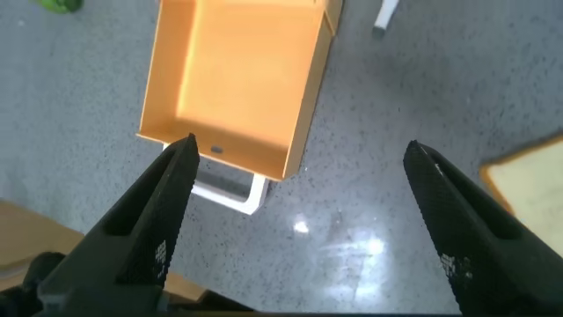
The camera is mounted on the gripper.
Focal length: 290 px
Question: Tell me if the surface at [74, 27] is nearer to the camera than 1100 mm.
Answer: yes

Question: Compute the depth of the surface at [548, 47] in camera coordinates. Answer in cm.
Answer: roughly 26.3 cm

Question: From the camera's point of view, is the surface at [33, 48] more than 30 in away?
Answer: no

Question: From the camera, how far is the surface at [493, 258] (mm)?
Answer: roughly 71 mm

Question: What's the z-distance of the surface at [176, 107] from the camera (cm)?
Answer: roughly 39.3 cm

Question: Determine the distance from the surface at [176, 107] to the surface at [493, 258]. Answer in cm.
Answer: roughly 38.9 cm

